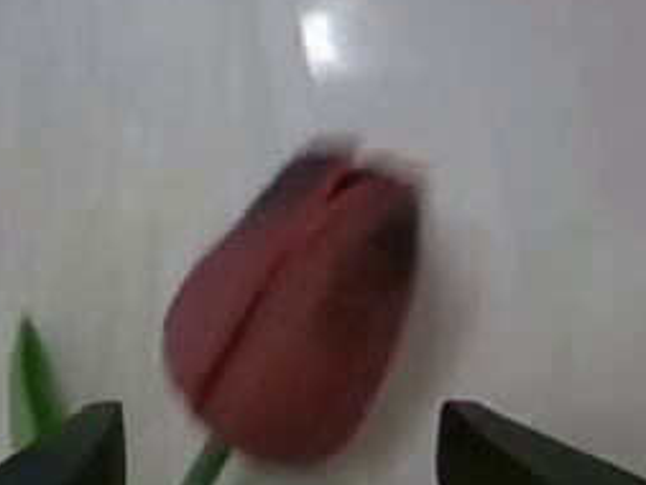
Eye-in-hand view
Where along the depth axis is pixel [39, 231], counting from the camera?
16.6 cm
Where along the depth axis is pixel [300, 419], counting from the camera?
11.7 cm
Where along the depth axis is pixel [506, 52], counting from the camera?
15.0 cm
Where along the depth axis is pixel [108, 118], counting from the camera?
16.9 cm
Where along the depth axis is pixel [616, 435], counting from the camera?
12.8 cm
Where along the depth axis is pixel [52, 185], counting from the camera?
16.8 cm
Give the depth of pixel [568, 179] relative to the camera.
14.1 cm
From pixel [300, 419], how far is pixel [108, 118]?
8.4 cm
